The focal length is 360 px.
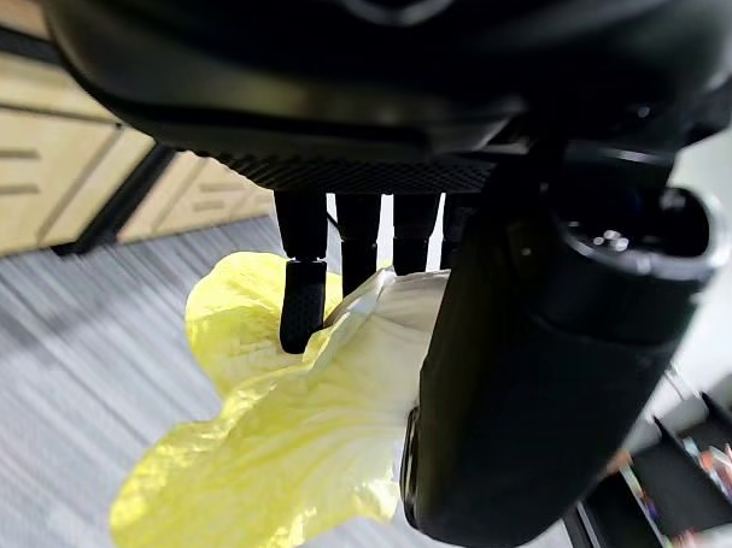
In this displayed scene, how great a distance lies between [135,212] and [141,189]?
0.335 ft

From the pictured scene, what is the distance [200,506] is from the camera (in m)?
0.136

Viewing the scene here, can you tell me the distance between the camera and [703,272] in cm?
4.4

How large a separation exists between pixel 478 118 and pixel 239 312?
136 millimetres

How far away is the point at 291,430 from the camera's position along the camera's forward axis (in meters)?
0.142

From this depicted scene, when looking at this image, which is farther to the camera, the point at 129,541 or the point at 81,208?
the point at 81,208

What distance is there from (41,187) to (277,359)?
0.881m

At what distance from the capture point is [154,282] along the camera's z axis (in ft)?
4.089

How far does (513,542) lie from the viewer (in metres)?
0.076

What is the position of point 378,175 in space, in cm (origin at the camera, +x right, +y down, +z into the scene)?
(0.3, -2.2, 8.2)

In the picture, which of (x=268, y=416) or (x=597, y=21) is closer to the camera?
(x=597, y=21)

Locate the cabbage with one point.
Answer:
[281, 442]

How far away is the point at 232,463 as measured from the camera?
0.458 ft

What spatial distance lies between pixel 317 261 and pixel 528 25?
124 mm

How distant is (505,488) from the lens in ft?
0.217

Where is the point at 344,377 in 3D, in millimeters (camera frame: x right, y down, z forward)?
(-8, 40, 141)

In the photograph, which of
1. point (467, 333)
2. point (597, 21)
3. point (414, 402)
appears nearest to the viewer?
point (597, 21)

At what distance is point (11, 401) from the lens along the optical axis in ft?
2.480
